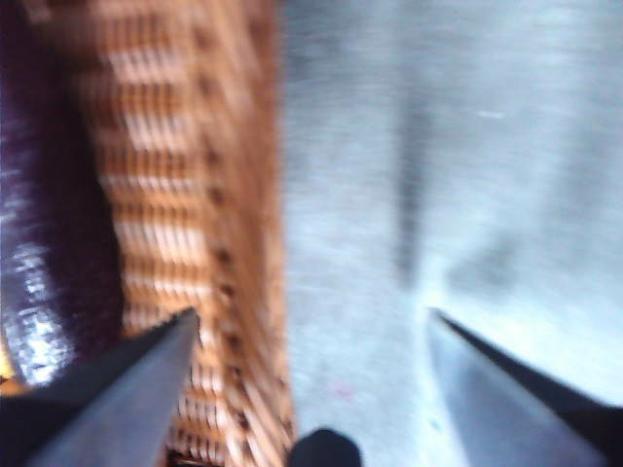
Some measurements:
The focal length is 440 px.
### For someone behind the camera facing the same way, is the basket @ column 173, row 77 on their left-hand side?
yes

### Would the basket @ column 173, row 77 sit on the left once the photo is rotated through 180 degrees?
no

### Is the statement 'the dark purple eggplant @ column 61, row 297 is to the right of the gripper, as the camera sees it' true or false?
false

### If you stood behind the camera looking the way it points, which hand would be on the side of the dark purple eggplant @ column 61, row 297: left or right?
left

